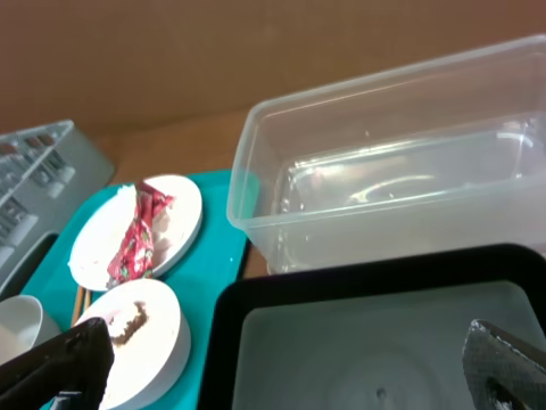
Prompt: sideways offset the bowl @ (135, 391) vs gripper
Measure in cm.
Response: Left 12.1 centimetres

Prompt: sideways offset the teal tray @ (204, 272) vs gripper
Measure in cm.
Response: Left 9.4 centimetres

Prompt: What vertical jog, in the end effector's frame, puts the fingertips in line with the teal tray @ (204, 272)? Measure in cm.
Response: Down 17.3 centimetres

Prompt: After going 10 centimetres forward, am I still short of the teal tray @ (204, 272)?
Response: Yes

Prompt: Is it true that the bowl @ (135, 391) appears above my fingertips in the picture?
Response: No

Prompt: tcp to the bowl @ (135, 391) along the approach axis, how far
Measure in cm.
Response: 13.2 centimetres

